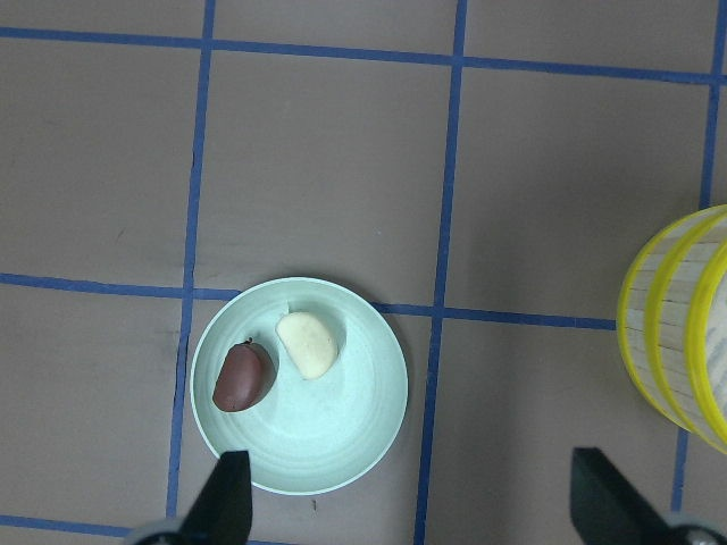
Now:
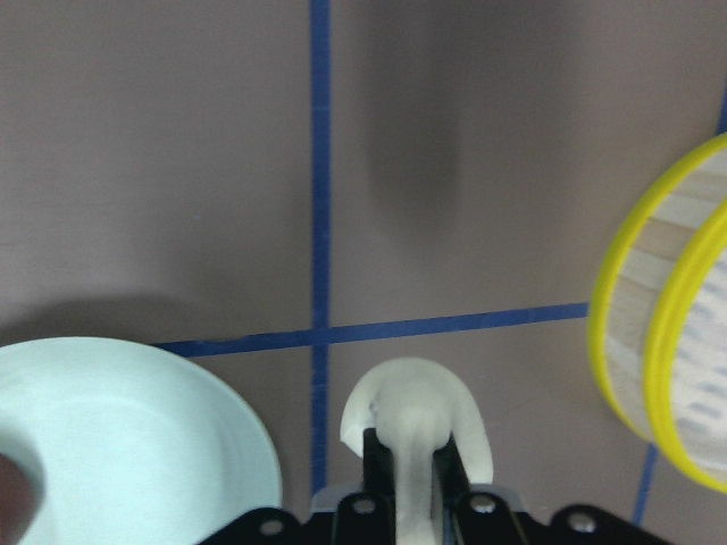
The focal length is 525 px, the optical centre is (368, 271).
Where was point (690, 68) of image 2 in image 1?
out of view
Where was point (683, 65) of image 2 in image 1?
out of view
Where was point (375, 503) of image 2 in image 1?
on the gripper
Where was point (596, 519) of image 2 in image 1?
on the gripper
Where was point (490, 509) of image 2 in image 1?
on the gripper
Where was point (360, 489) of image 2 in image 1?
on the gripper
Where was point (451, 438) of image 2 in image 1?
on the gripper
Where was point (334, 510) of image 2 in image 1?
on the gripper
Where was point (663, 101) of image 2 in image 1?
out of view
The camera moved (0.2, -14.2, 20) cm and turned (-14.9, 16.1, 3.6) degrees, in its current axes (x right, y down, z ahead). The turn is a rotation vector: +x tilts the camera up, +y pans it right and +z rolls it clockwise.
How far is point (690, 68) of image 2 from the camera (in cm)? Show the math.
In image 1: out of view, so can't triangulate
Estimated depth ≈ 32.5 cm
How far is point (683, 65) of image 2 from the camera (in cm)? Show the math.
In image 1: out of view, so can't triangulate
Estimated depth ≈ 32.4 cm
